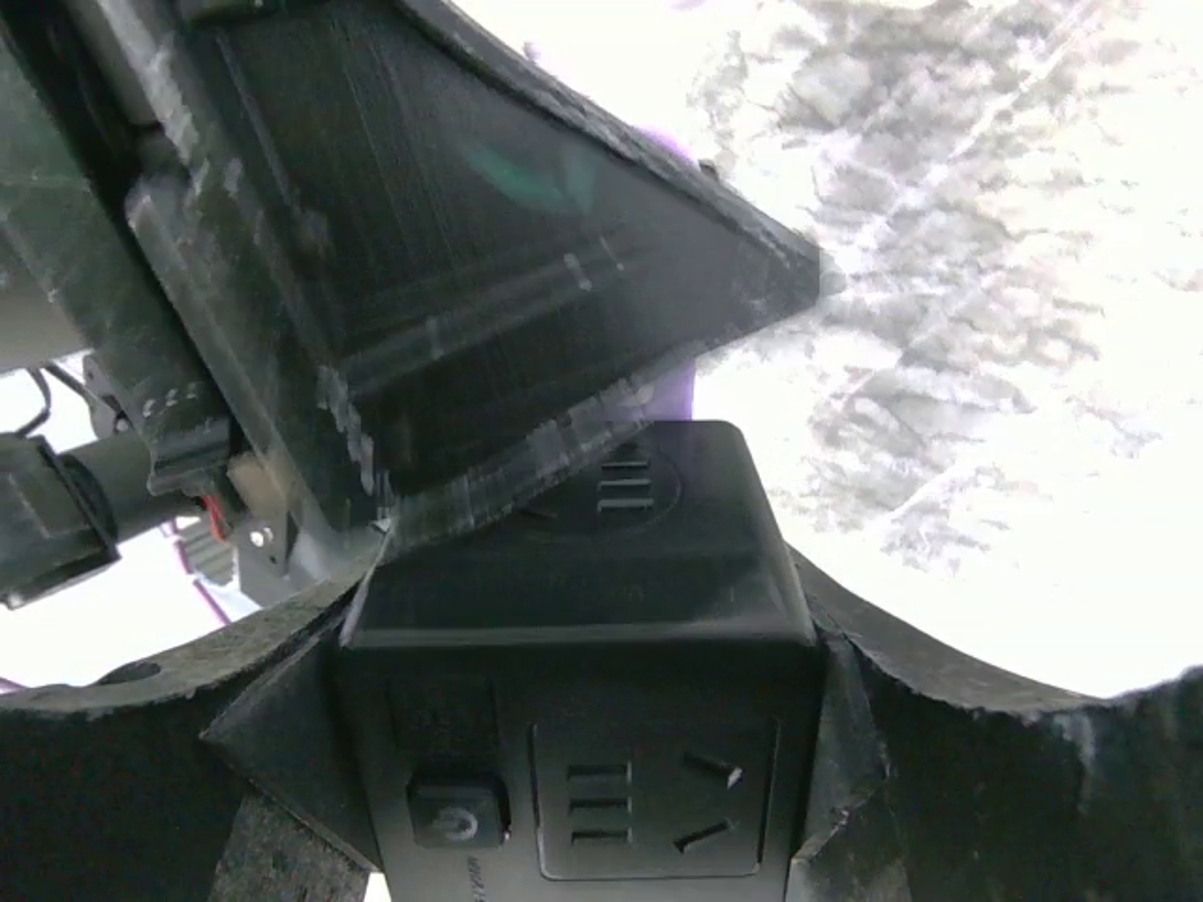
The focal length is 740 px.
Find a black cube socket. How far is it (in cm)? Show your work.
Position in the image: (583, 684)
Opposite edges: (339, 662), (822, 662)
Span in pixels = 822 - 339 = 483 px
True span ≈ 5.7 cm
Depth = focal length · true span / span in pixels = 740 · 5.7 / 483 = 8.7 cm
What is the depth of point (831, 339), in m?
0.24
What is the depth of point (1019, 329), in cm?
21.6
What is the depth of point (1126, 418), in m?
0.21
